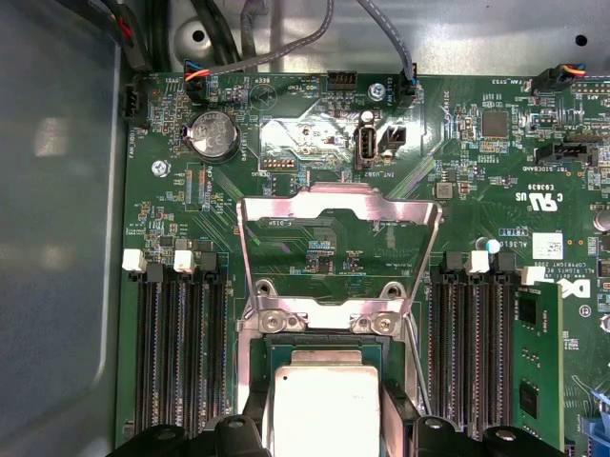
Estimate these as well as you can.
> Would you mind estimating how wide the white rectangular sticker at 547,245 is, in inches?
0.5 inches wide.
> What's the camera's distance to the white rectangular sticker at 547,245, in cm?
16.1 centimetres or so.
